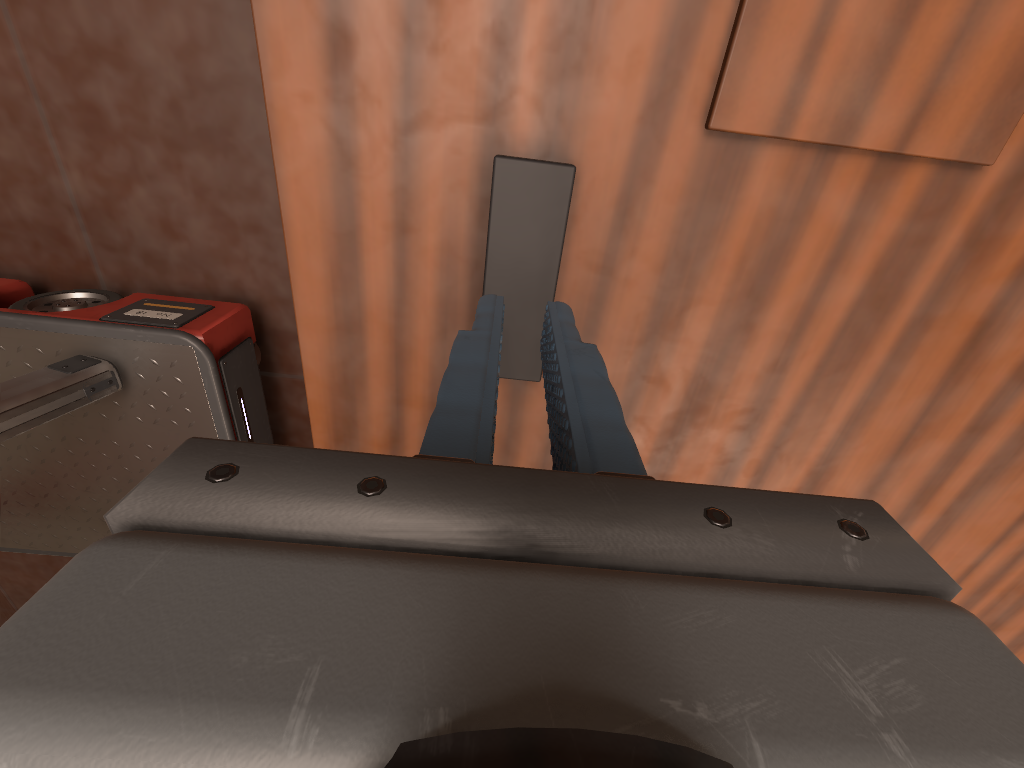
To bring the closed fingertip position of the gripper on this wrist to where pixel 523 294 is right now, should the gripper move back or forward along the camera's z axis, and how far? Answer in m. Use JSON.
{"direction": "forward", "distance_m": 0.094}

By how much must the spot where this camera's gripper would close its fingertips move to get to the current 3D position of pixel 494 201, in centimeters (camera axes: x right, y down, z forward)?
(-1.6, -8.4, 6.5)

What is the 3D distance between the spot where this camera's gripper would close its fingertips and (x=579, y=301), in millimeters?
127

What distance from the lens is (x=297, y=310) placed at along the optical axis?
32.7cm

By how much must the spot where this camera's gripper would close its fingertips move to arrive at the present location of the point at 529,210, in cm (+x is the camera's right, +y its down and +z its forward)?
(0.6, -7.9, 6.8)

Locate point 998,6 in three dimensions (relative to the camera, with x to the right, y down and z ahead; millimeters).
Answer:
(256, -199, 231)

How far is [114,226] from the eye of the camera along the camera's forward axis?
752mm

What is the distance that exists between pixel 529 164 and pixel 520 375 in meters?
0.143

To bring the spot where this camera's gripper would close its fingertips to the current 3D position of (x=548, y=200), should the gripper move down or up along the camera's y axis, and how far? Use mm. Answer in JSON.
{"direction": "up", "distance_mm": 84}

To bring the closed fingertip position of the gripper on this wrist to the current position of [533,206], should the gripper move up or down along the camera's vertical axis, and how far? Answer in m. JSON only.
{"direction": "up", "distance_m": 0.081}

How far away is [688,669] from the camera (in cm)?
5.1

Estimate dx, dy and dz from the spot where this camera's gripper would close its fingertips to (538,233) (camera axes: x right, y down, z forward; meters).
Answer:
(0.012, -0.067, 0.074)

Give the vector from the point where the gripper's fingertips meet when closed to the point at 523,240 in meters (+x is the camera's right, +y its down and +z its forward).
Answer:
(0.002, -0.064, 0.077)

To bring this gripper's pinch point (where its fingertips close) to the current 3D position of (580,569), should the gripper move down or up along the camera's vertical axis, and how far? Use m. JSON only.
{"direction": "down", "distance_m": 0.056}

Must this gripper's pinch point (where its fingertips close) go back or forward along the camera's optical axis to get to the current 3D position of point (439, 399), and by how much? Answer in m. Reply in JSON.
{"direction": "back", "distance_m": 0.088}

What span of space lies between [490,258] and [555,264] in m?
0.043

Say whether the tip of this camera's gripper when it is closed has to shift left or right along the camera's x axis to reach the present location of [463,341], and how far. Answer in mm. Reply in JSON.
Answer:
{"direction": "left", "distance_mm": 22}

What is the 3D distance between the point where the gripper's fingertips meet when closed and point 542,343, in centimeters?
1.4

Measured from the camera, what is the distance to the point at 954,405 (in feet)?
1.185
